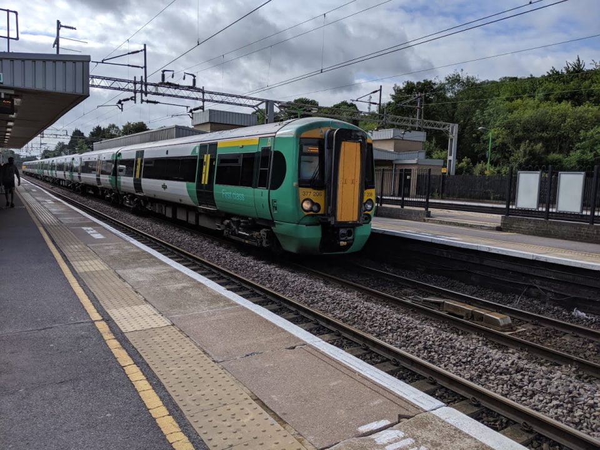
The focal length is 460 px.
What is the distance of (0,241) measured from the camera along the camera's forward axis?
422 inches

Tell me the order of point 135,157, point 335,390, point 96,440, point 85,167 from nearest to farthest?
point 96,440, point 335,390, point 135,157, point 85,167

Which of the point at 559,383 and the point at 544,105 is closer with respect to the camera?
the point at 559,383

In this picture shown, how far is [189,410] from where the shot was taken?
3457 millimetres

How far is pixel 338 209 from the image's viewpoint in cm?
891

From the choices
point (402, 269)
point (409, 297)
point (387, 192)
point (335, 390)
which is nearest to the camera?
point (335, 390)

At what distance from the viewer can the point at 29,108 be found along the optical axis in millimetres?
15297

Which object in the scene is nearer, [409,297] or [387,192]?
[409,297]

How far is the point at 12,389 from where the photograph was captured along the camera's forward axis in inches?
147

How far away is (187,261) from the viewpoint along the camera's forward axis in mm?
9867

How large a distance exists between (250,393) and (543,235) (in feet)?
40.2

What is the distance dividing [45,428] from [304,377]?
2.02 metres

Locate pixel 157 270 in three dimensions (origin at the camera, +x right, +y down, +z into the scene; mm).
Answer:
(-2599, 825, 8375)

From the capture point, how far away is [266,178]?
9203mm

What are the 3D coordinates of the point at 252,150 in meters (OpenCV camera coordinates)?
(-1.02, -1.59, 9.78)

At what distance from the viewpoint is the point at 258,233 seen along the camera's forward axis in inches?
389

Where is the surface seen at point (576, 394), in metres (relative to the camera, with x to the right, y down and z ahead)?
(2.58, 1.58, 4.30)

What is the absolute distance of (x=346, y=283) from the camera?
8430 mm

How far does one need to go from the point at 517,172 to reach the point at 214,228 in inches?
376

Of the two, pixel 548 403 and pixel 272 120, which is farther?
pixel 272 120

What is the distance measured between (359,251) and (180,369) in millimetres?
7358

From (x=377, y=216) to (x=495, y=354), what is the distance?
14961 mm

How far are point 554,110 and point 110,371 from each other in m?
47.9
